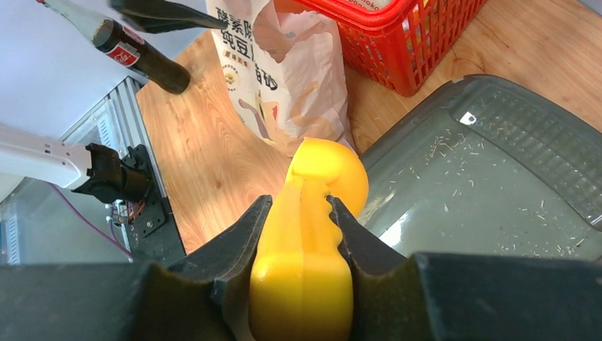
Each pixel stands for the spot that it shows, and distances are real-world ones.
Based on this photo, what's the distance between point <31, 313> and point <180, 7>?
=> Roughly 30.7 centimeters.
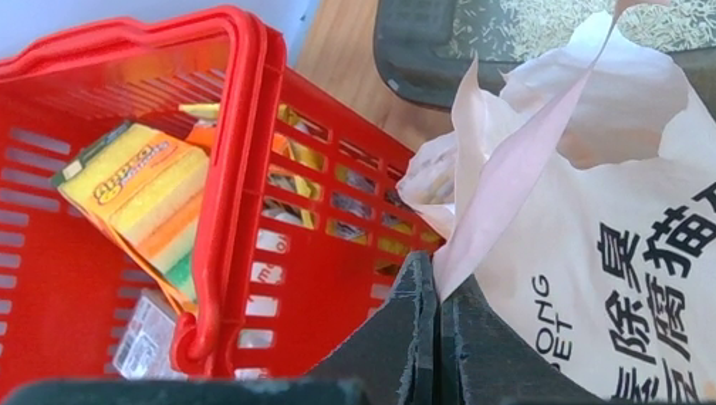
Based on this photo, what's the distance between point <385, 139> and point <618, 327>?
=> Roughly 22.6 centimeters.
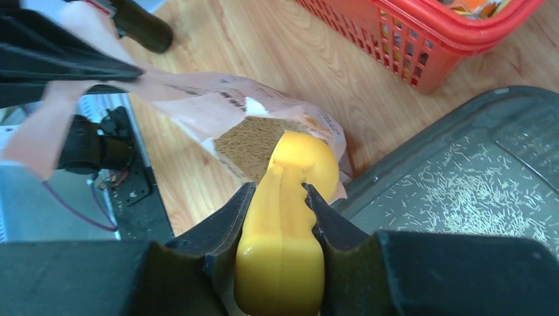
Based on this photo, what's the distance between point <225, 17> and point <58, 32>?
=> Roughly 37.7 centimeters.
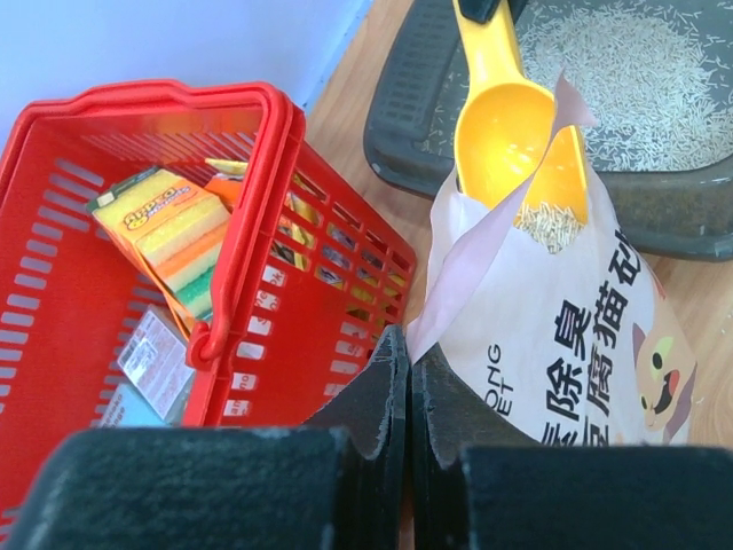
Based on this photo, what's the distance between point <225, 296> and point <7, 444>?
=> Roughly 34.6 centimeters.
